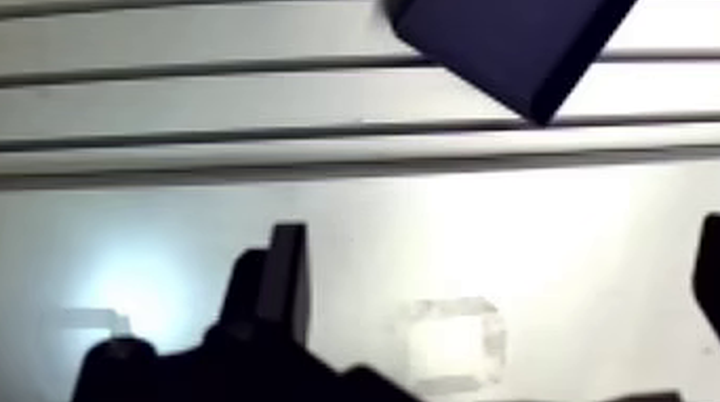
The depth at the black tray at (518, 36) is 54 cm.
Point (131, 291) has a depth from the camera of 60 cm.
Along the camera's viewing axis, point (245, 13) is 52 cm out.
From the viewpoint of this photo, point (316, 190) is 58 cm away.
Between the black tray at (518, 36) and point (135, 87), the distance is 27 cm.
Relative to the camera, point (135, 87) sits at a depth of 54 cm.
